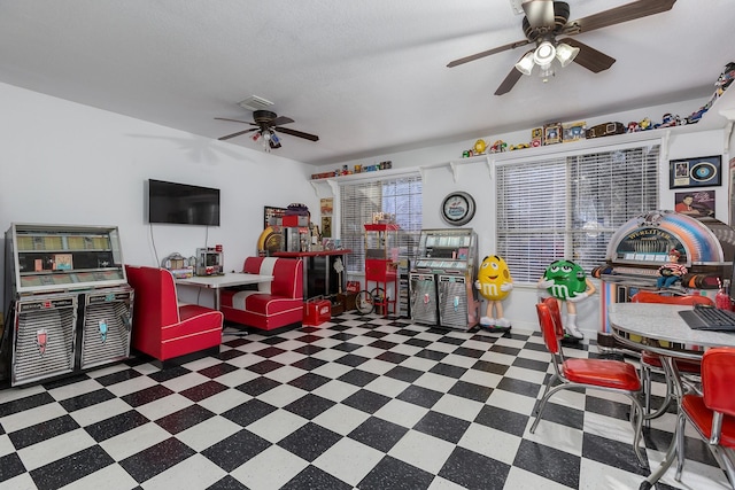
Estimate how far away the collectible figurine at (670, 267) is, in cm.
315.6
